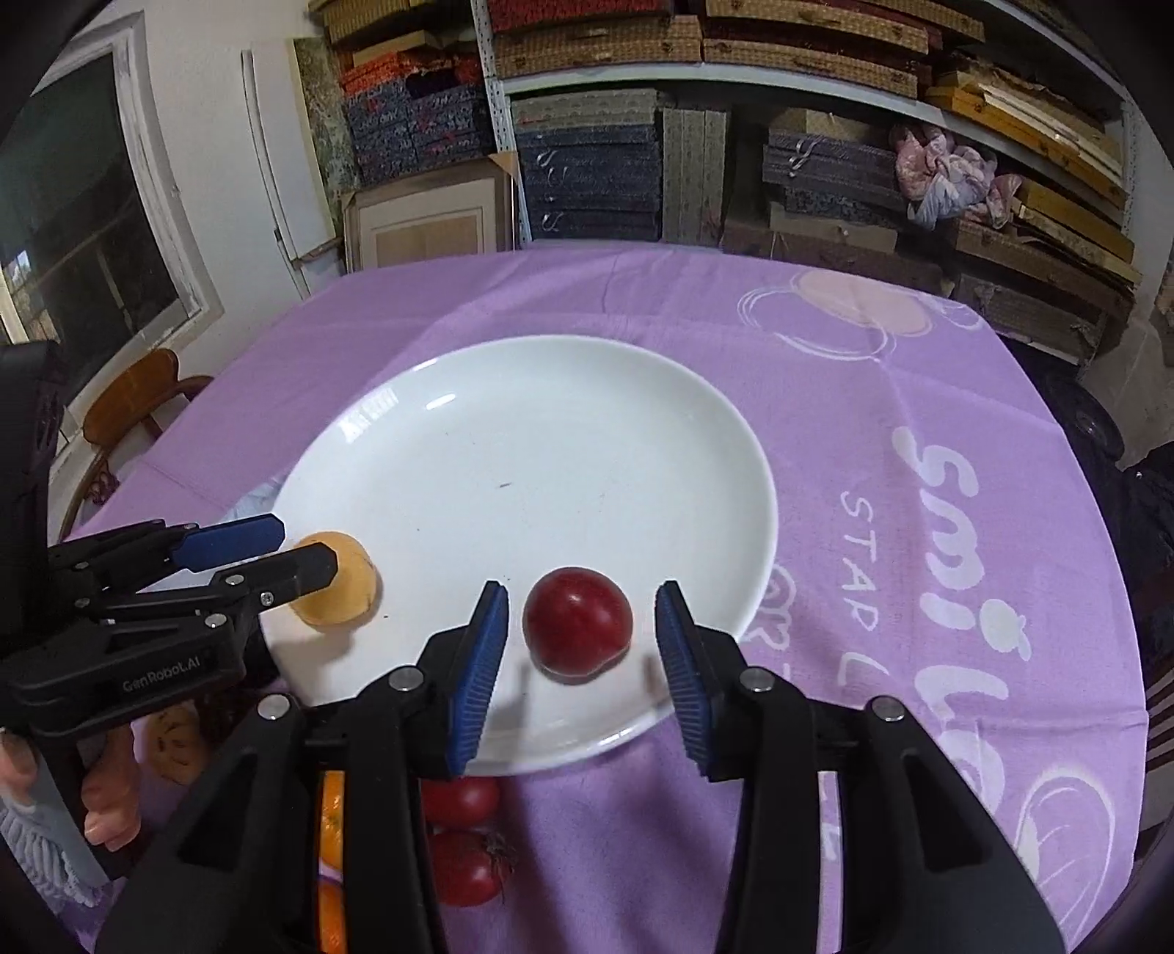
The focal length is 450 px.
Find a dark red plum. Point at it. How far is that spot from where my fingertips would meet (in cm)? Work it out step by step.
Where the fingertips would meet: pixel (582, 607), depth ≈ 12.9 cm
Dark red plum: pixel (577, 629), depth ≈ 14.7 cm
Forward = object depth - fingertip depth = 14.7 - 12.9 = 1.8 cm
Right of the fingertips ≈ -0.2 cm
Down from the fingertips ≈ 1.3 cm
Total distance = sqrt(forward^2 + right^2 + down^2) = sqrt(1.8^2 + (-0.2)^2 + 1.3^2) = 2.2 cm
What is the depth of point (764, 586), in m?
0.155
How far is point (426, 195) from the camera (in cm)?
108.2
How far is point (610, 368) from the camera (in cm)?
27.4
